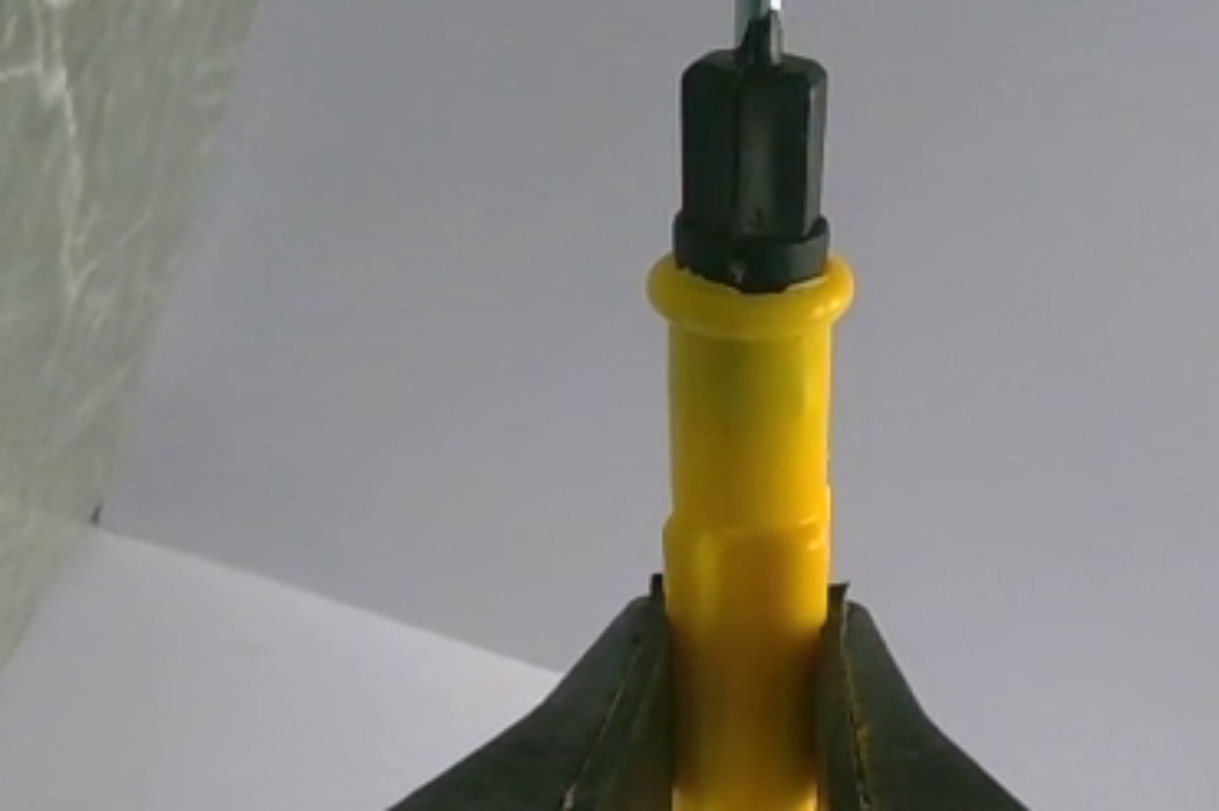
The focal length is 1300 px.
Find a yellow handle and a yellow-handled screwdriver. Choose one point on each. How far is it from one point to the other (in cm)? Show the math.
Yellow handle: pixel (749, 532), depth ≈ 12.5 cm
Yellow-handled screwdriver: pixel (749, 285), depth ≈ 11.5 cm
Offset in the image plane ≈ 2.2 cm
Depth offset = 12.5 − 11.5 = 1.0 cm
Distance = √(offset in the image plane² + depth offset²) = √(2.2² + 1.0²) = 2.4 cm
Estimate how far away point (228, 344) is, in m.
0.735
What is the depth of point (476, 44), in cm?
65.4
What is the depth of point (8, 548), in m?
0.545
